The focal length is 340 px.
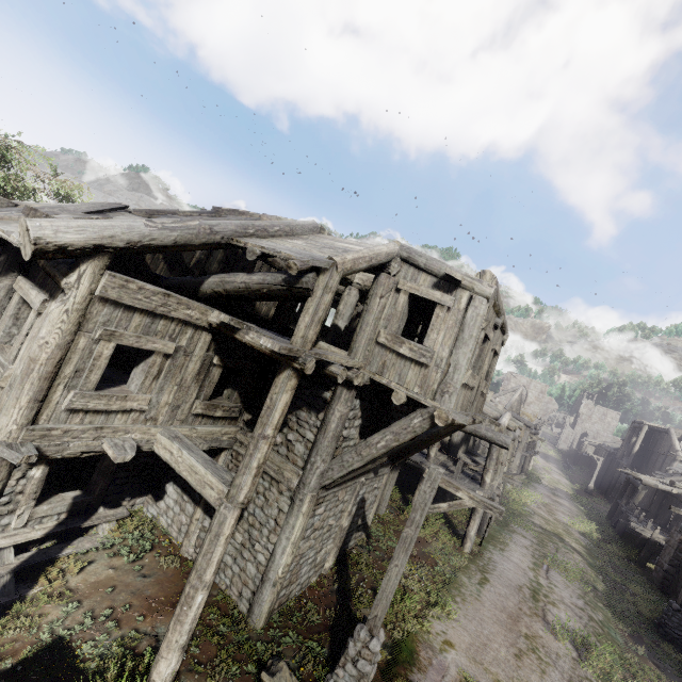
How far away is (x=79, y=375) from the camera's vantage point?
5.60 meters

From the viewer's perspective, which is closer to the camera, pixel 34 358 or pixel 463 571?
pixel 34 358

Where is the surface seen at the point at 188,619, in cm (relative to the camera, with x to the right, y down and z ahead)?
(-258, 470, 575)

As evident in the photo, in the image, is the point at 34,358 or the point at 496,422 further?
the point at 496,422

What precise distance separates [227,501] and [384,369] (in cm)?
404

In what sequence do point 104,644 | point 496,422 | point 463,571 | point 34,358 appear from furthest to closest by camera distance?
1. point 463,571
2. point 496,422
3. point 104,644
4. point 34,358

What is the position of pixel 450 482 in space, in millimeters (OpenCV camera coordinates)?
(2191, 2832, 6840)

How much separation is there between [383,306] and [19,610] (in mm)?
9539

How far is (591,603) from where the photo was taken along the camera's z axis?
1309cm

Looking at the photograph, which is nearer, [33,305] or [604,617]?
[33,305]

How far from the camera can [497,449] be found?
46.9 ft

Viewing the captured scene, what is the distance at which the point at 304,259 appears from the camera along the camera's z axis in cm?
592

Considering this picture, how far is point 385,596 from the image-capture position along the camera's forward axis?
6.93m

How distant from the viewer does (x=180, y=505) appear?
30.8 ft

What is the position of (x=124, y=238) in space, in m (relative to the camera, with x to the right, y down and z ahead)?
(-3.37, -1.60, 5.30)

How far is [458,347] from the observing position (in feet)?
22.7

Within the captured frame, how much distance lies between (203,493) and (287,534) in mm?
2523

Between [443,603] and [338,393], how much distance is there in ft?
24.3

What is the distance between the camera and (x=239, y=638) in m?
7.21

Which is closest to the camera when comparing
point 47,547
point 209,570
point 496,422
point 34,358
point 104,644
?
point 34,358

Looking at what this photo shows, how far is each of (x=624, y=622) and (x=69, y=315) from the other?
782 inches

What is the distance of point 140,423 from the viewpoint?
674 cm

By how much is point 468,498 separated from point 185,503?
24.1ft
